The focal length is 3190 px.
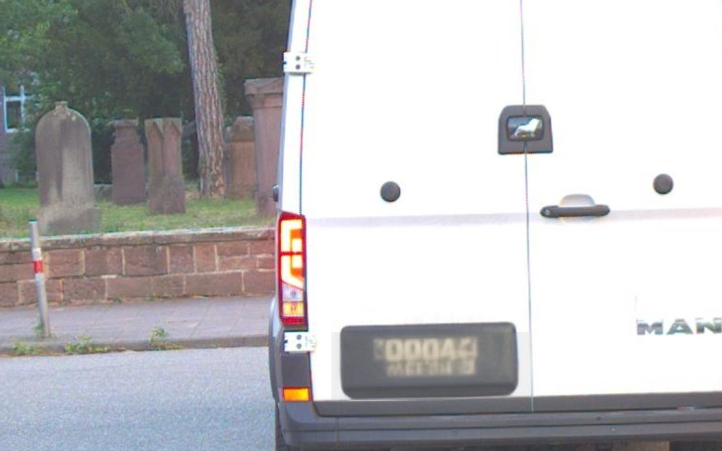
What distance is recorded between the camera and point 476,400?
11.8 metres

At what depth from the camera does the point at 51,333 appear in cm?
2662

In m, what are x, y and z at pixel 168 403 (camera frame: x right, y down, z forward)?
(-1.18, 1.09, 19.59)

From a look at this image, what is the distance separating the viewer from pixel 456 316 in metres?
11.8

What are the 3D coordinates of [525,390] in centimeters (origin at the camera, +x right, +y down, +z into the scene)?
(61, 60, 1178)

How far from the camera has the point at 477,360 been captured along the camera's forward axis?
11792 mm

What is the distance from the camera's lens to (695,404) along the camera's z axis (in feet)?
38.5

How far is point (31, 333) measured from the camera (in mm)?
26674

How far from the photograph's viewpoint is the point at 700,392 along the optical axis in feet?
38.5

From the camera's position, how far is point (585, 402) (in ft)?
38.5

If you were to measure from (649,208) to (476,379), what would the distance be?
0.89m

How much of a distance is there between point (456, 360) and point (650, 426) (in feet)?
2.47

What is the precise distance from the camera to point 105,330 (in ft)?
86.9

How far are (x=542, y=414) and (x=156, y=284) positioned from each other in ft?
55.5

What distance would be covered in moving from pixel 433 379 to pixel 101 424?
22.5 ft

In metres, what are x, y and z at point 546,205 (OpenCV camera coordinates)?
(0.68, -0.07, 11.71)

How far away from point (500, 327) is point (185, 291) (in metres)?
16.8
